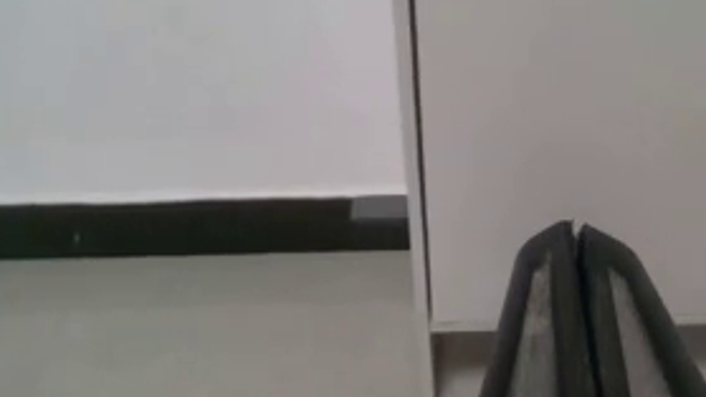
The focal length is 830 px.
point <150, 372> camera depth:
0.822 metres
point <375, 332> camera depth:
0.828 metres
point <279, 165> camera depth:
0.878 metres
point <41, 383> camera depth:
0.830 metres
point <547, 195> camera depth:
0.550 metres
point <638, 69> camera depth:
0.493 metres
